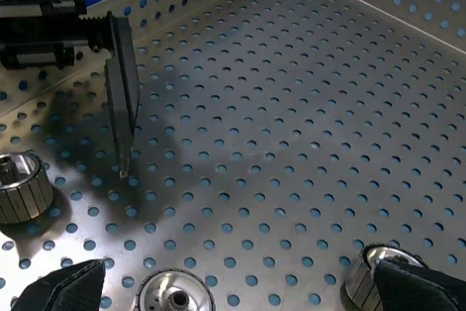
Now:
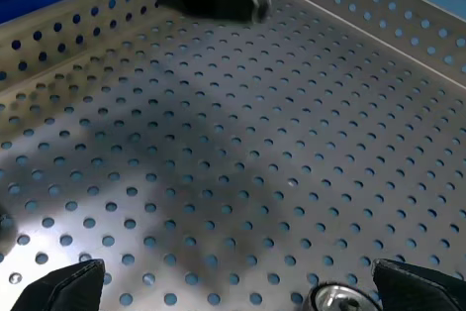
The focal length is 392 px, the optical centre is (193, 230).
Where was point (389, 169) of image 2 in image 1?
[424, 145]
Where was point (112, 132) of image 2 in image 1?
[164, 115]
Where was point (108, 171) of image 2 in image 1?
[164, 150]
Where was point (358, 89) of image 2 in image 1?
[391, 71]
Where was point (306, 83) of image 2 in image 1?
[340, 67]
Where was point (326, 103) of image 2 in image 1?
[361, 85]
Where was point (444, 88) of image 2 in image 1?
out of view
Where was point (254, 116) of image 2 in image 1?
[294, 98]
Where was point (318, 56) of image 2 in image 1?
[350, 42]
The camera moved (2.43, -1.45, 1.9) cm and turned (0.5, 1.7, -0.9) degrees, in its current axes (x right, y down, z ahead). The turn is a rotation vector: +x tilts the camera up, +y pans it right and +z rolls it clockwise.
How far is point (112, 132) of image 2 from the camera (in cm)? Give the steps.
In image 1: (164, 115)
Lens distortion: small
Corrected for the turn = (164, 115) rotated by (-0.5, -1.7, 0.9) degrees = (154, 118)
Parallax in x = 154 - 112 = 42 px
Pixels from centre = 154 - 193 = -39 px
Depth = (focal length * move right - pixels from centre * move ahead) / parallax = (392 * 2.43 - (-39) * 1.9) / 42 = (952.56 - (-74.1)) / 42 = 1026.66 / 42 = 24.4 cm
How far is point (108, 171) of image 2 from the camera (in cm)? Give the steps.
In image 1: (164, 150)
Lens distortion: small
Corrected for the turn = (164, 150) rotated by (-0.5, -1.7, 0.9) degrees = (154, 153)
Parallax in x = 154 - 108 = 46 px
Pixels from centre = 154 - 193 = -39 px
Depth = (focal length * move right - pixels from centre * move ahead) / parallax = (392 * 2.43 - (-39) * 1.9) / 46 = (952.56 - (-74.1)) / 46 = 1026.66 / 46 = 22.3 cm
